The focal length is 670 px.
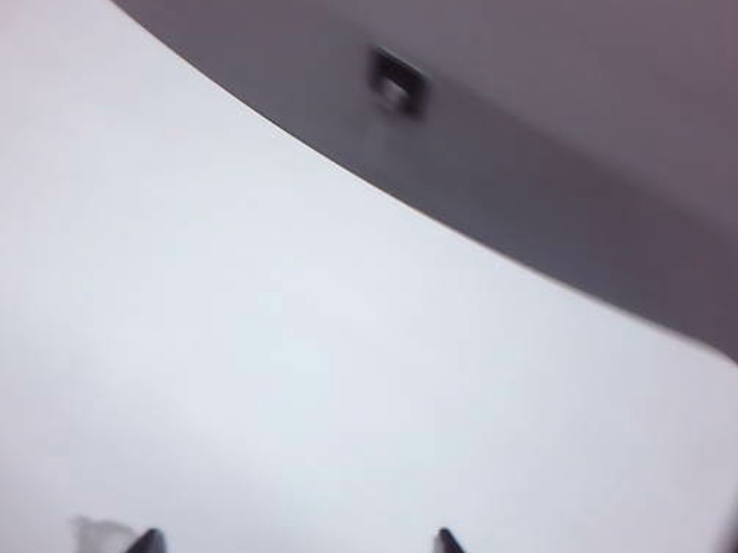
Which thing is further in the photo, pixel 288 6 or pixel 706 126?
pixel 288 6

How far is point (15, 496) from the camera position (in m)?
0.397

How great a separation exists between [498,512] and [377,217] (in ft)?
0.720

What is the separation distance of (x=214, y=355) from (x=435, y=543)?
0.599 ft

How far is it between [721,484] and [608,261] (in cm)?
56.8

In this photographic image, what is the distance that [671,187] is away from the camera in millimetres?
776

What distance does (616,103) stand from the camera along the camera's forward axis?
0.730 meters

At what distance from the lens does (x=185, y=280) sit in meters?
0.466

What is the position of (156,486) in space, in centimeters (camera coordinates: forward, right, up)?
(40.4, -12.9, -12.7)

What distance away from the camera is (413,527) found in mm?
403

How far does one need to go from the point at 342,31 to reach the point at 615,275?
1.712 feet

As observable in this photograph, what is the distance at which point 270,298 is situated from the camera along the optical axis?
18.25 inches

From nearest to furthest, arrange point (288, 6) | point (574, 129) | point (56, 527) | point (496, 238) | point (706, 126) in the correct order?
point (56, 527) → point (706, 126) → point (574, 129) → point (288, 6) → point (496, 238)

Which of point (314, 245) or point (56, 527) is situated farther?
point (314, 245)

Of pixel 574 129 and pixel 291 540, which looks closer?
pixel 291 540

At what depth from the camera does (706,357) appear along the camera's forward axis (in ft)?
1.510

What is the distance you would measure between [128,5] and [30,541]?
3.818 ft

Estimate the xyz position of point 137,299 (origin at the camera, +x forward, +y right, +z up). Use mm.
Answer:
(457, -159, -16)

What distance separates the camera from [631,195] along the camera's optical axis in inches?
32.54

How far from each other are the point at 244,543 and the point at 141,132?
1.038 ft

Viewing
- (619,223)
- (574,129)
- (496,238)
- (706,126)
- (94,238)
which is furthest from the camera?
(496,238)

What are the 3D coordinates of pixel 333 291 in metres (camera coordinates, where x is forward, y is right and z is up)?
(0.469, -0.025, -0.010)

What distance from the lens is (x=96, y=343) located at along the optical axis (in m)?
0.441
